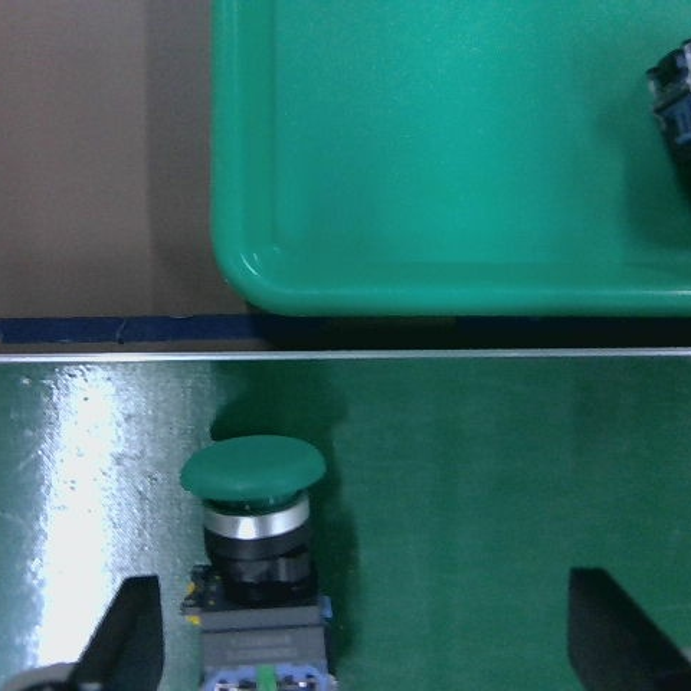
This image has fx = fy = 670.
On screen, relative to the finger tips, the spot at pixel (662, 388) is higher.
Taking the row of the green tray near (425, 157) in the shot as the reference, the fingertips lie below it.
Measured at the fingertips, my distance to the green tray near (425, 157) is 16.8 centimetres.
